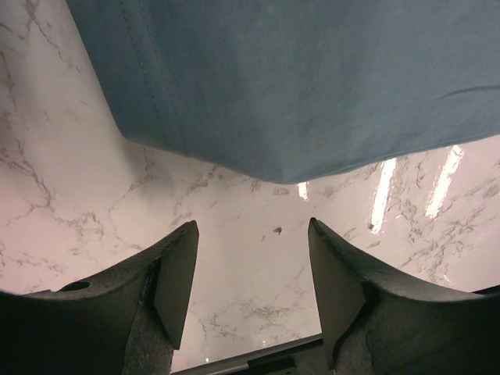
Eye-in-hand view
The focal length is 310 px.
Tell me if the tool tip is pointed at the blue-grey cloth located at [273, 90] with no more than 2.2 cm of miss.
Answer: no
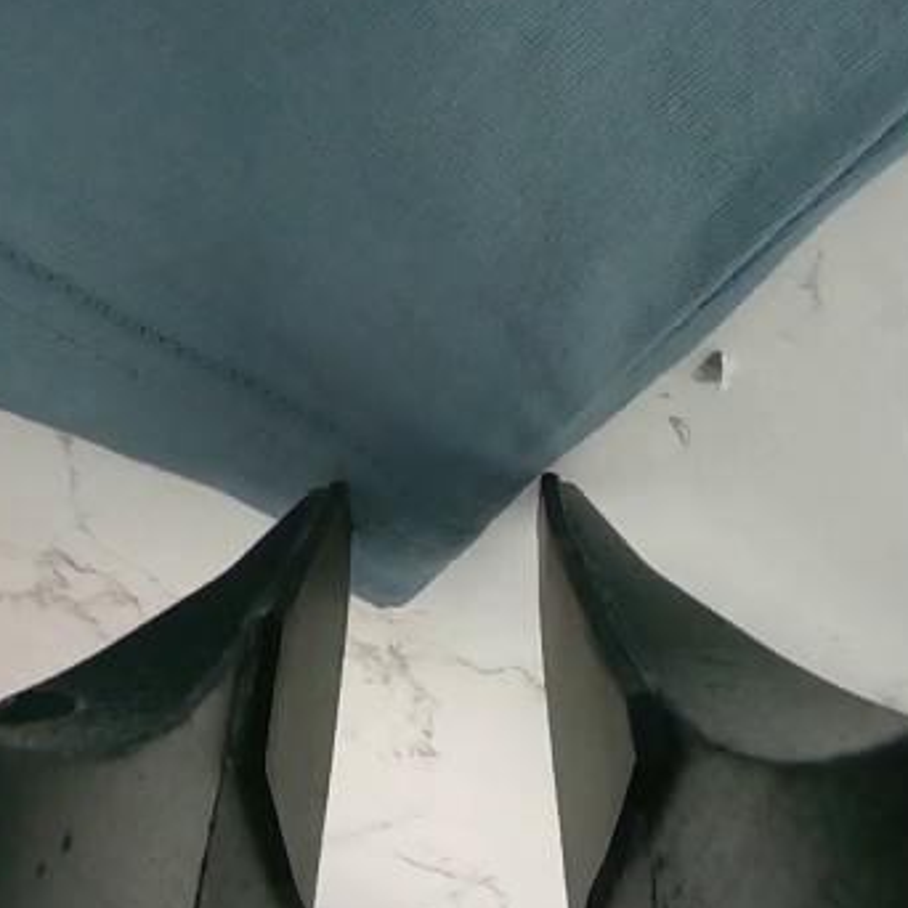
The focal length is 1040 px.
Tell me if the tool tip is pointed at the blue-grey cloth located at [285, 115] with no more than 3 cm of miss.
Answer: no
